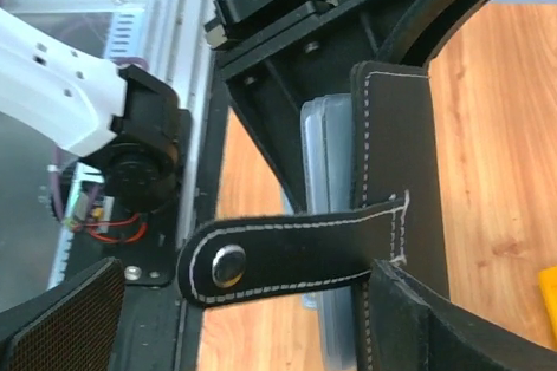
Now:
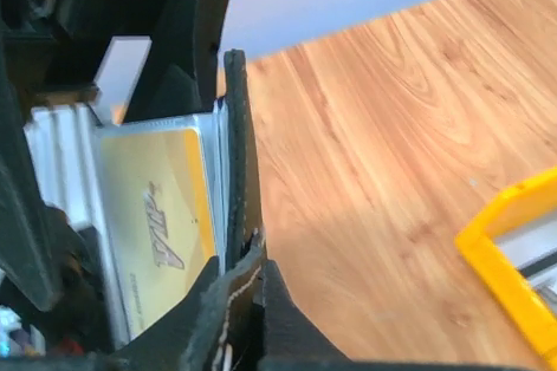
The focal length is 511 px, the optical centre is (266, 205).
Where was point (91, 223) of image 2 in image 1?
[189, 109]
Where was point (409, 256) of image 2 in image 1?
[485, 267]
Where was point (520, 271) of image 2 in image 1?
out of view
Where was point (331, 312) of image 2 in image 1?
hidden
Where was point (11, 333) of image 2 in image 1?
[83, 182]
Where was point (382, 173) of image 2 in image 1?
[491, 172]
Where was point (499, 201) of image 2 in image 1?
out of view
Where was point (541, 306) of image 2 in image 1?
out of view
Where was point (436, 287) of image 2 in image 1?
[500, 306]
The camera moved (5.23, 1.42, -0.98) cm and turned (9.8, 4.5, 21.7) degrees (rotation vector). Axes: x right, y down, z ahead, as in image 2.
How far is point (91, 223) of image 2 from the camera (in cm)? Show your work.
Same point in image 1: (189, 109)
Lens distortion: small
Without the rotation = (189, 109) rotated by (-9.8, -4.5, -21.7) degrees = (135, 237)
Disparity in x = 135 − 91 = 44 px
Pixels from centre = 135 − 266 = -131 px
Depth = (focal length × move right − pixels from centre × move ahead) ÷ disparity = (511 × 5.23 − (-131) × (-0.98)) ÷ 44 = (2672.53 − 128.38) ÷ 44 = 2544.15 ÷ 44 = 57.8 cm
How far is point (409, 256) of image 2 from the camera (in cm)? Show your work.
Same point in image 1: (485, 267)
Lens distortion: small
Without the rotation = (485, 267) rotated by (-9.8, -4.5, -21.7) degrees = (467, 274)
Disparity in x = 467 − 409 = 58 px
Pixels from centre = 467 − 266 = 201 px
Depth = (focal length × move right − pixels from centre × move ahead) ÷ disparity = (511 × 5.23 − 201 × (-0.98)) ÷ 58 = (2672.53 − (-196.98)) ÷ 58 = 2869.51 ÷ 58 = 49.5 cm
